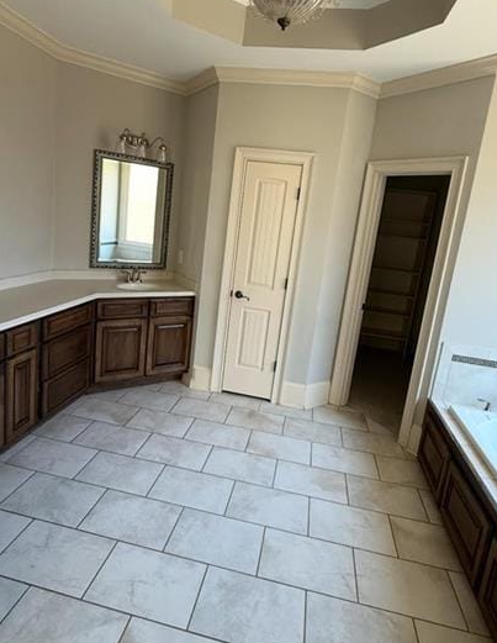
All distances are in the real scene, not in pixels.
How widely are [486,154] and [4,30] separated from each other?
319 cm

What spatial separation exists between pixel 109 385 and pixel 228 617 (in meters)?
2.16

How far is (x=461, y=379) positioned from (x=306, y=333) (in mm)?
1194

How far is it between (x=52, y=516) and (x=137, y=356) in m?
1.50

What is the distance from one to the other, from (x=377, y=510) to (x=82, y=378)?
227 centimetres

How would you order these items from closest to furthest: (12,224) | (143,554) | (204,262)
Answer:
(143,554), (12,224), (204,262)

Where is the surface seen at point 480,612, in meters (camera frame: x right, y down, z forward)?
(1.04, 1.29, 1.98)

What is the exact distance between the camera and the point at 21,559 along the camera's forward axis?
6.39ft

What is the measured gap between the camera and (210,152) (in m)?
3.29

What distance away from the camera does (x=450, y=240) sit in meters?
2.74

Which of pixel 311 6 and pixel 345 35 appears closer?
pixel 311 6

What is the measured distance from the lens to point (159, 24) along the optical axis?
239 cm

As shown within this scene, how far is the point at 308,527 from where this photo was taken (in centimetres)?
235

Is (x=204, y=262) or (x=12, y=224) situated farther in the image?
(x=204, y=262)

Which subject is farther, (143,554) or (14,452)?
(14,452)

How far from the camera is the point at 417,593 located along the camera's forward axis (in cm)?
203

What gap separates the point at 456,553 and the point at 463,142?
2.42m

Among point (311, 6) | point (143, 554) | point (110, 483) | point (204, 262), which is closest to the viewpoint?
point (311, 6)

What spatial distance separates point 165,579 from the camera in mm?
1938

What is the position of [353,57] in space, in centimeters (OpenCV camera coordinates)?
(70, -178, 261)

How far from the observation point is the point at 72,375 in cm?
310

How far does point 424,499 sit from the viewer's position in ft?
8.80

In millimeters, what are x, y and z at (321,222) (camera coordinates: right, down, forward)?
(585, -809, 3246)
